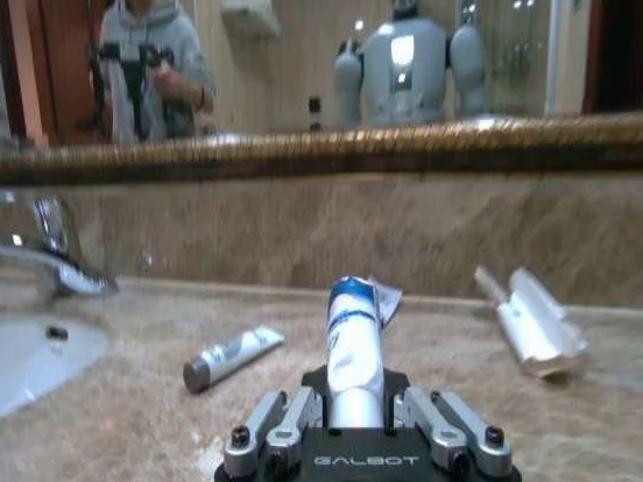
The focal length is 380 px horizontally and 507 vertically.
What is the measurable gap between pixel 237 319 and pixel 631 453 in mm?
408

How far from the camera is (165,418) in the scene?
30.3cm

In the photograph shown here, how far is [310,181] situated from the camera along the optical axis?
22.09 inches

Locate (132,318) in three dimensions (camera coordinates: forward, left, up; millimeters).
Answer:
(513, 254, -79)

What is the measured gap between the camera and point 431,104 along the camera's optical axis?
4.200 feet

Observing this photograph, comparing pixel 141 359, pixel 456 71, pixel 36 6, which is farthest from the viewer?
pixel 36 6

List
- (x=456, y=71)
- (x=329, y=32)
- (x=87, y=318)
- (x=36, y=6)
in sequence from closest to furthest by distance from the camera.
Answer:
(x=87, y=318) → (x=456, y=71) → (x=36, y=6) → (x=329, y=32)

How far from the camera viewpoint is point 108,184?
0.681m

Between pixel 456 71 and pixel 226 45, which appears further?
pixel 226 45

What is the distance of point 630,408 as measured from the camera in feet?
0.929

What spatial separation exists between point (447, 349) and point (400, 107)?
986 mm

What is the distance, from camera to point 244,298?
565 mm

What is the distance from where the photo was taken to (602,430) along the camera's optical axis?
0.263 m

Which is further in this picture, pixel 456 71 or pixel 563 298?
pixel 456 71

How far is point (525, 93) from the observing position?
2.097 meters

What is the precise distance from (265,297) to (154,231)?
232 millimetres

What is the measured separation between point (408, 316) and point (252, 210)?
0.270m

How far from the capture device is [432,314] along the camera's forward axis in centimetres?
47.3

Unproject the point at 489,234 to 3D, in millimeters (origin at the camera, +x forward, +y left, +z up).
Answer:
(491, -222, 6)

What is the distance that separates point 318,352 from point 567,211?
0.336 meters

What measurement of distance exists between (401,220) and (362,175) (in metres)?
0.072

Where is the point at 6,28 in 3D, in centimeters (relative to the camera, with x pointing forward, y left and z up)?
(157.0, 124.7, 63.0)

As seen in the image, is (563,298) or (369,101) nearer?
(563,298)
